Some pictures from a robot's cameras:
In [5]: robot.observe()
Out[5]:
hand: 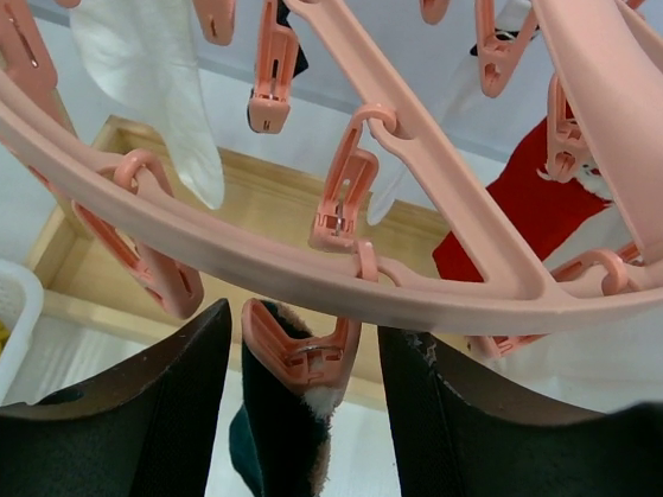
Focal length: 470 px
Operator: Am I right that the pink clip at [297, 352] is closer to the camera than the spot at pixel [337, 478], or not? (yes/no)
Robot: Yes.
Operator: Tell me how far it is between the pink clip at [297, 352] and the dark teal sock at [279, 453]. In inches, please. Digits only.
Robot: 1.8
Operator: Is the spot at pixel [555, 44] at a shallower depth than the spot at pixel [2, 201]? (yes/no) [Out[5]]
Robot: Yes.
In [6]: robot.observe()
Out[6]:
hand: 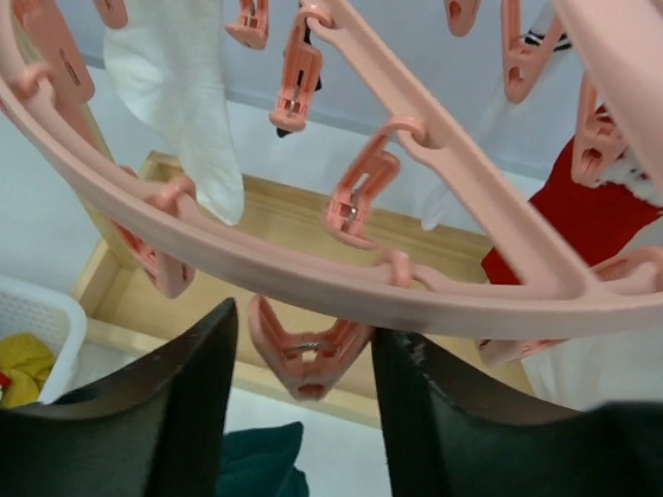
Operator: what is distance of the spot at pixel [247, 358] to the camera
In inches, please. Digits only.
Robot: 19.8
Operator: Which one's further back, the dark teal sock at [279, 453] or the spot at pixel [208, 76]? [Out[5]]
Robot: spot at pixel [208, 76]
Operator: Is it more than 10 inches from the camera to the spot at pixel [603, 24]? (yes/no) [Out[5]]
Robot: No.
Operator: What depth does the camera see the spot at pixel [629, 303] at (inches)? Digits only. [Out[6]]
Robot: 4.1
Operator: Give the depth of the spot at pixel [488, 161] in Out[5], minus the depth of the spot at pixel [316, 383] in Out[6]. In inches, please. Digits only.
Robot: 21.8
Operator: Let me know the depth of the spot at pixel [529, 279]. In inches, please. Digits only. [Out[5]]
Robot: 4.3
